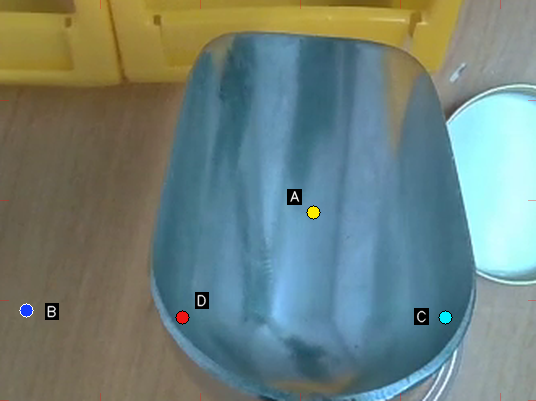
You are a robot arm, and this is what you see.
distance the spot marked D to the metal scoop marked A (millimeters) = 33
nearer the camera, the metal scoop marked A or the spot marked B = metal scoop marked A
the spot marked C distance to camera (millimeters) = 107
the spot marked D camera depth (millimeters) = 107
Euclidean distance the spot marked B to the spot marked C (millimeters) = 204
